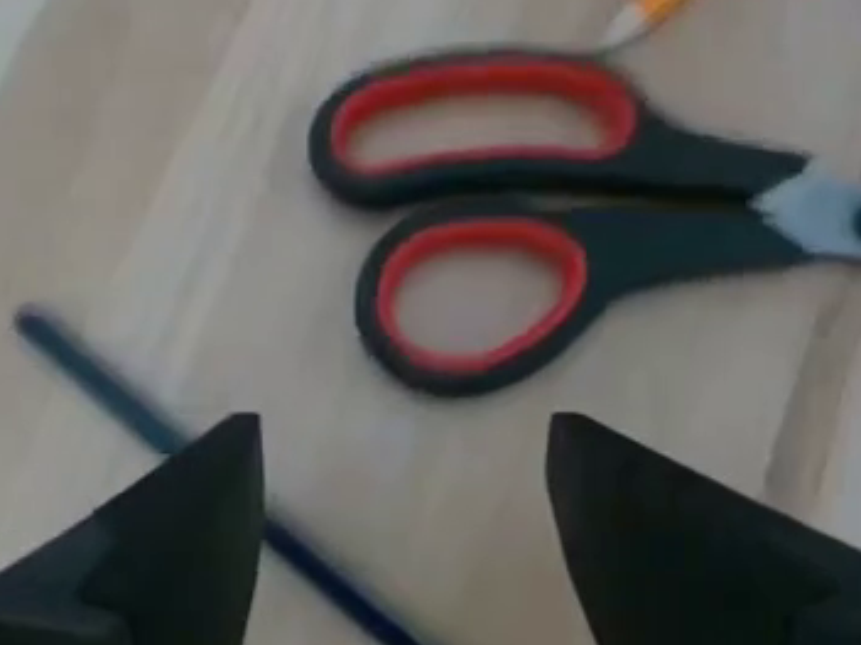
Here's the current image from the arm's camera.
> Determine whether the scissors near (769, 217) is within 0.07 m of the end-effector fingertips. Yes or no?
No
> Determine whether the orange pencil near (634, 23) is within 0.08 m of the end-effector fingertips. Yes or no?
No
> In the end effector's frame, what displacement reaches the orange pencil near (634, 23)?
0.056 m right, 0.056 m up, 0.091 m forward
